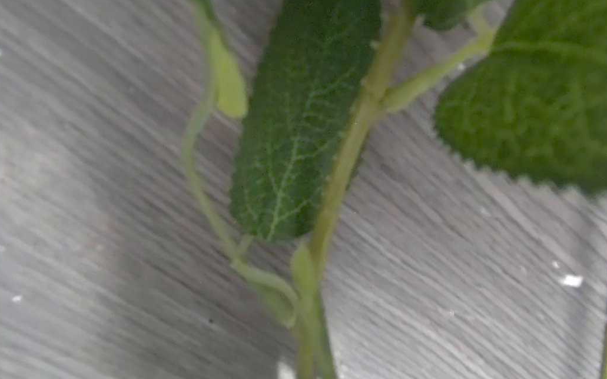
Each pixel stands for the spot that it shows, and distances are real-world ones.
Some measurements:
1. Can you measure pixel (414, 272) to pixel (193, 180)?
2 inches
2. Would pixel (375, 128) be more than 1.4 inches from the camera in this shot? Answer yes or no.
Yes
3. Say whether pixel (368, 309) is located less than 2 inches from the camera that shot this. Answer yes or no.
No
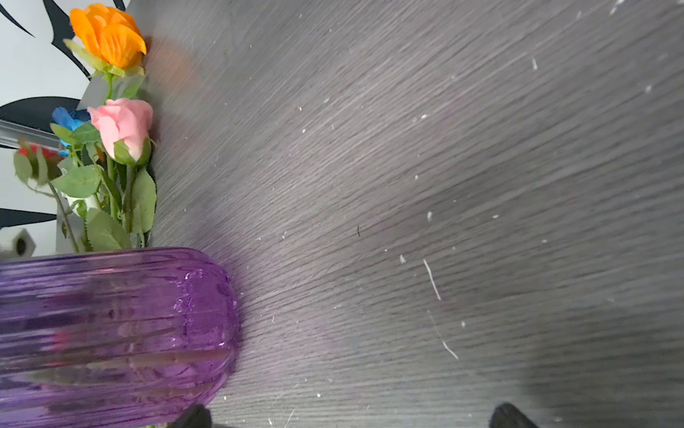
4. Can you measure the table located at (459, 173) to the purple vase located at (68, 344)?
8 inches
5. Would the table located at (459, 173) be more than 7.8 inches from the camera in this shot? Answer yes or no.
No
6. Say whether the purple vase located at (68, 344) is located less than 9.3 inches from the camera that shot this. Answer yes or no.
Yes
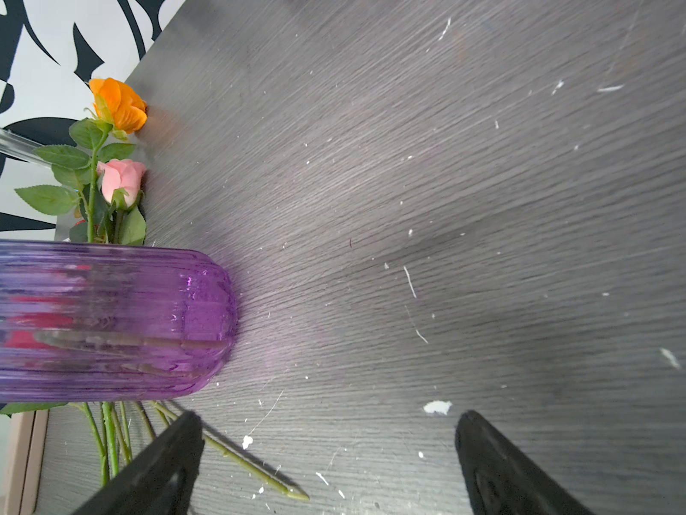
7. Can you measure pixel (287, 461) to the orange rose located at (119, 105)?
18 inches
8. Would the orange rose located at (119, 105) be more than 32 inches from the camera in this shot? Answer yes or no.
No
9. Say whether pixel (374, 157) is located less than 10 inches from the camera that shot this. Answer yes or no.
Yes
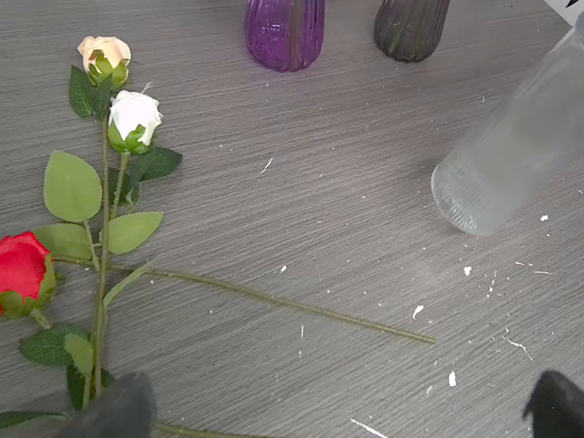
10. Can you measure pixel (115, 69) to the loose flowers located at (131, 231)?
7 inches
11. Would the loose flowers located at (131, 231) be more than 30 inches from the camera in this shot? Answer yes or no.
No
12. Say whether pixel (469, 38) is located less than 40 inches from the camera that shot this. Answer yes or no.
Yes
